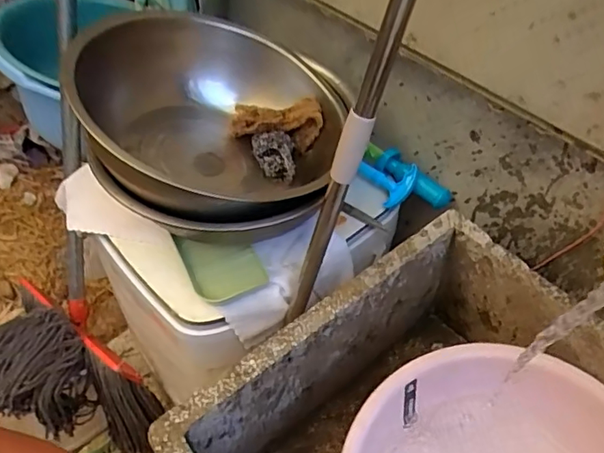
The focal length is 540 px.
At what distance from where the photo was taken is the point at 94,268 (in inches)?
49.79

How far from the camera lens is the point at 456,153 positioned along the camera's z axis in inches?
30.34

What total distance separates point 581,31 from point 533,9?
0.060 meters

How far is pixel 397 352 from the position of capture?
82.5 centimetres

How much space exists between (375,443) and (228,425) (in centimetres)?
17.8

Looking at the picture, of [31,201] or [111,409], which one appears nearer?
[111,409]

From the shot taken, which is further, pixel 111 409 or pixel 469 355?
pixel 111 409

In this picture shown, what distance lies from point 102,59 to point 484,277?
565mm

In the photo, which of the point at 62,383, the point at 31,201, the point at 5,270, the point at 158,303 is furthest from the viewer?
the point at 31,201

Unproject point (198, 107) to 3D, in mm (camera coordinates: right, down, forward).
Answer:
(-156, -181, 858)

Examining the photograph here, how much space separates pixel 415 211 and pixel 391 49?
46.6 cm

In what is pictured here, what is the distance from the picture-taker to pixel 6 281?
158.6cm

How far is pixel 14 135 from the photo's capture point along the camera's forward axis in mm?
1790

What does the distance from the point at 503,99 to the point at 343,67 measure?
11.85 inches

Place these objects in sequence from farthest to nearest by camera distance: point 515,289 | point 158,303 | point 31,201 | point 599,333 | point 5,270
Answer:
point 31,201 → point 5,270 → point 158,303 → point 515,289 → point 599,333

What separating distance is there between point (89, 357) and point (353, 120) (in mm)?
737

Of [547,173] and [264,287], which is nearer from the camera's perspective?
[547,173]

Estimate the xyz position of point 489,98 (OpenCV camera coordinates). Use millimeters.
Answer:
(240, -162, 681)

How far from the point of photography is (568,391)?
0.653 meters

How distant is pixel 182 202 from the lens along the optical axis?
2.126 feet

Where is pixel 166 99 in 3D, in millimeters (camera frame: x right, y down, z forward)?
(-200, -189, 841)

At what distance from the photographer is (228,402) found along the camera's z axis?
56.3 cm

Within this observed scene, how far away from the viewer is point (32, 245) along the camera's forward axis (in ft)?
5.486
